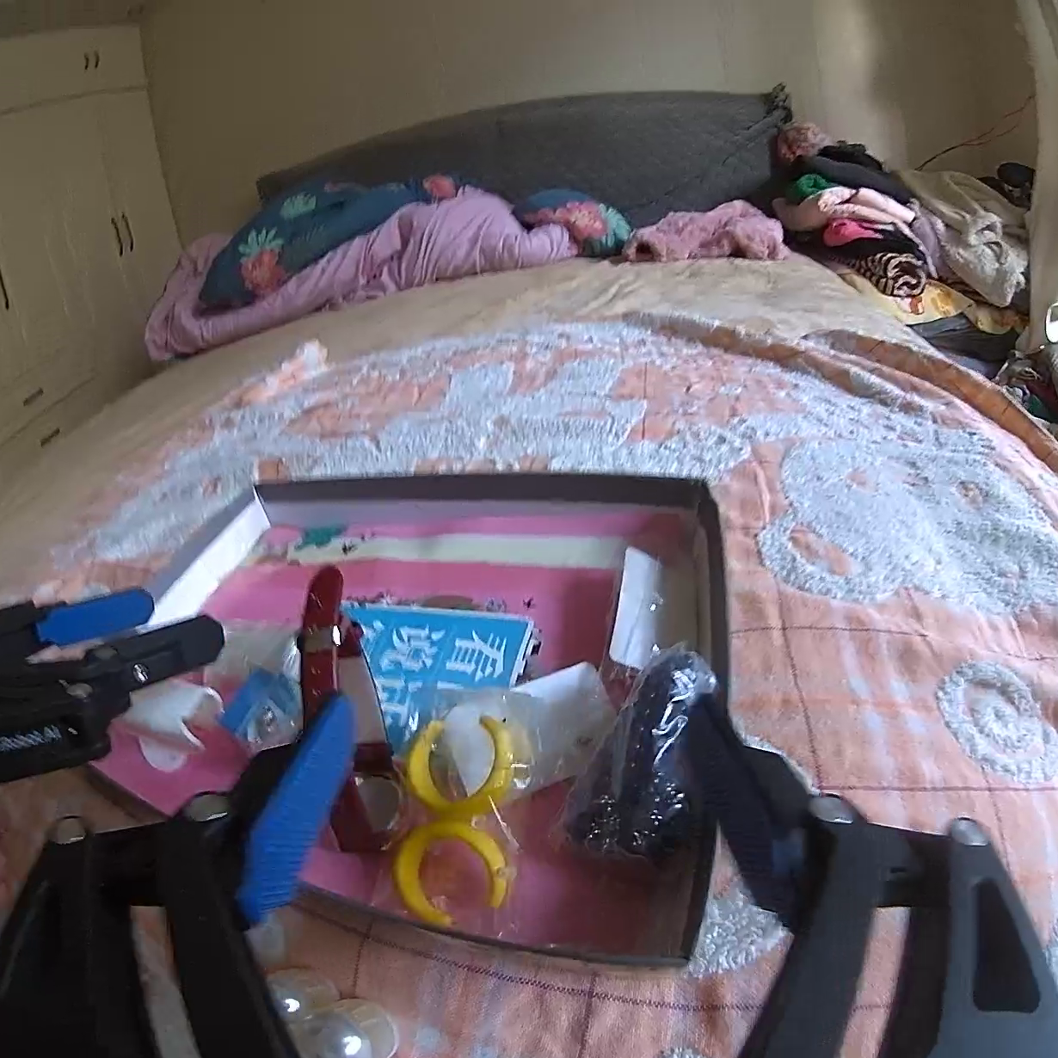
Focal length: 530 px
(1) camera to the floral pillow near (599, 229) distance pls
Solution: 118.5 cm.
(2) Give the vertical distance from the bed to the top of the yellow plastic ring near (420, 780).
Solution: 3.5 cm.
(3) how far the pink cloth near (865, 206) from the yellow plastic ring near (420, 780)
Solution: 160.9 cm.
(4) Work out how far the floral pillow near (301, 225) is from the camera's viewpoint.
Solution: 115.9 cm.
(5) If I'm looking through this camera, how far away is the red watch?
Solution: 15.6 cm.
